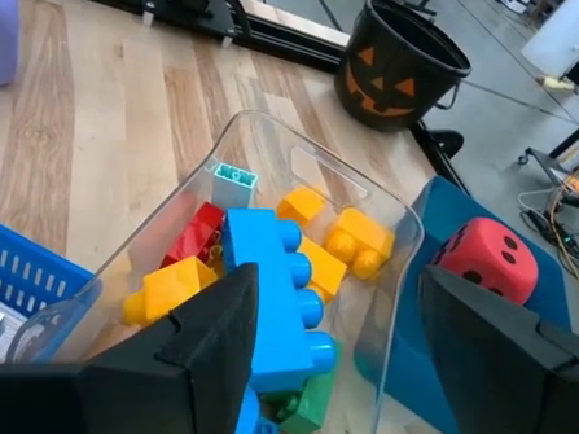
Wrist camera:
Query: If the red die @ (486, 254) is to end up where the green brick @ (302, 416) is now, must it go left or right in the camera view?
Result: left
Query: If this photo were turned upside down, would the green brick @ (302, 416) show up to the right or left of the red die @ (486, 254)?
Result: right
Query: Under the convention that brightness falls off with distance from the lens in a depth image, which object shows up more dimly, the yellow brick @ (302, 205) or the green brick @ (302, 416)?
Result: the yellow brick
